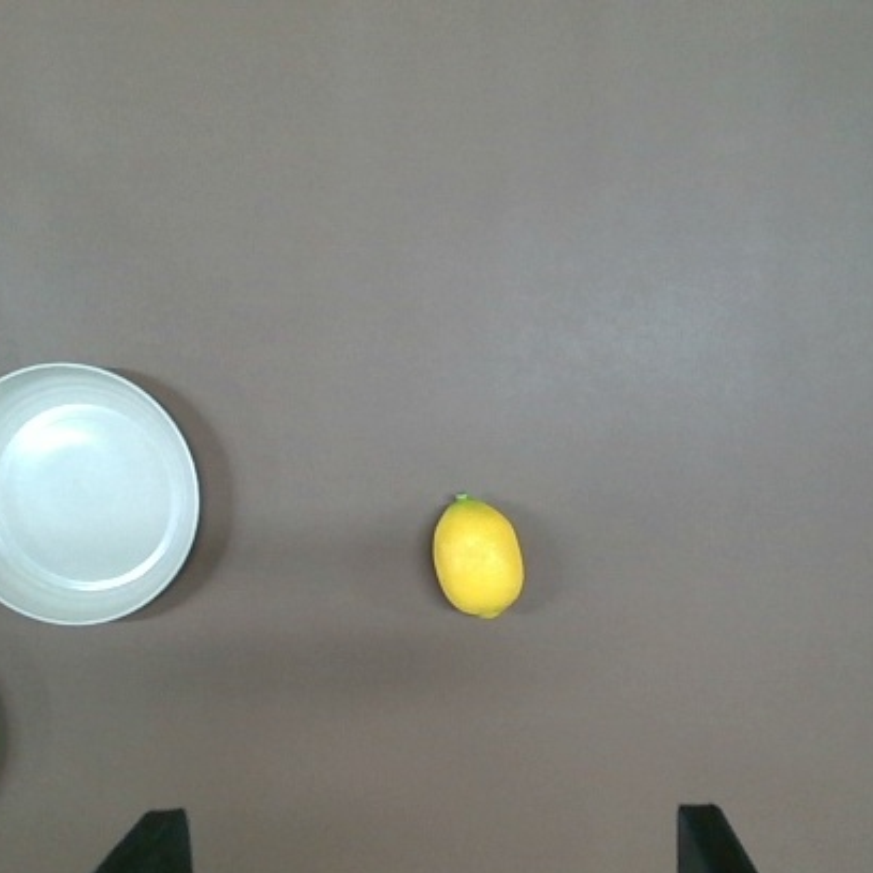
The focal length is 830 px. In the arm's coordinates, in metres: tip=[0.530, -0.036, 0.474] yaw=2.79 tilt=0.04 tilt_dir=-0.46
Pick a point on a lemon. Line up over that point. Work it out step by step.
Lemon: pixel (478, 557)
Where the gripper would land: (491, 534)
Gap right in the picture ≈ -0.009 m
Gap up in the picture ≈ -0.015 m
Picture right, in the arm's axes = (cos(yaw), sin(yaw)) = (cos(2.79), sin(2.79)) = (-0.939, 0.344)
Picture up, in the arm's axes = (-sin(yaw), cos(yaw)) = (-0.344, -0.939)
Move = gap right × picture right + gap up × picture up = -0.009 × (-0.939, 0.344) + (-0.015) × (-0.344, -0.939) = (0.014, 0.011) m
Target = tip + move = (0.530, -0.036) + (0.014, 0.011) = (0.544, -0.025) m
Length of the move = √(0.014² + 0.011²) = 0.018 m
Lined up already (within 0.02 m)? 0.018 < 0.02, so yes
